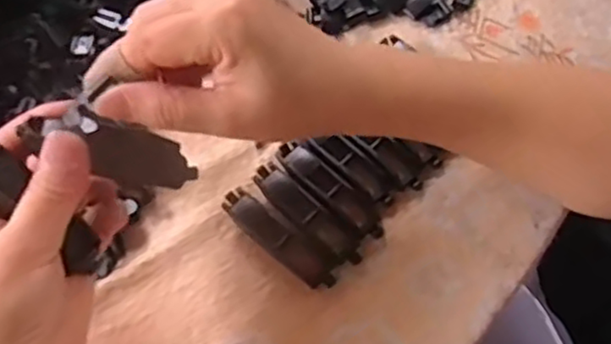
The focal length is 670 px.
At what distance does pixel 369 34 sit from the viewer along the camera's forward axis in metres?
0.431

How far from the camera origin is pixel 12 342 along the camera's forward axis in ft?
0.946

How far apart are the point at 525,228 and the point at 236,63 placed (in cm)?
19.1

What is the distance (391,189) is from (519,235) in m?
0.078

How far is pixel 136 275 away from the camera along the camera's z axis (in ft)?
1.302

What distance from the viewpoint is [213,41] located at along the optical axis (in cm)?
28.4

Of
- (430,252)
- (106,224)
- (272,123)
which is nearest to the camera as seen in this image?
(272,123)

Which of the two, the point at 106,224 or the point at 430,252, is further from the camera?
the point at 430,252

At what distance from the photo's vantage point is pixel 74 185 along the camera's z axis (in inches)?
12.10

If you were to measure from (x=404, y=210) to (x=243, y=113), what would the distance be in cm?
13.1

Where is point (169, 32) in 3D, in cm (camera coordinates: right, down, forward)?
(-5.5, -5.8, 28.9)

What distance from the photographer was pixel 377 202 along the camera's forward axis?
38.6cm

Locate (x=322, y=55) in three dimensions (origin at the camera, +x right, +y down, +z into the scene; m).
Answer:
(0.008, -0.052, 0.302)

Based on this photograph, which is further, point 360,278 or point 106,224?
point 360,278

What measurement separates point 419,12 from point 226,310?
0.216 metres

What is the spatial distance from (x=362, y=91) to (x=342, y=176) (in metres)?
0.087

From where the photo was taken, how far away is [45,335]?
300 millimetres

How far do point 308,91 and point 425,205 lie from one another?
0.125m

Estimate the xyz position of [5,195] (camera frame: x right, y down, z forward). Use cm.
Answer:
(-12.4, 0.9, 31.1)

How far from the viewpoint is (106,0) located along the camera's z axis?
1.462ft

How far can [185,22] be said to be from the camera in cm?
28.7

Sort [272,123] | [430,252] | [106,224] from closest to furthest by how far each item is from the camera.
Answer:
[272,123], [106,224], [430,252]
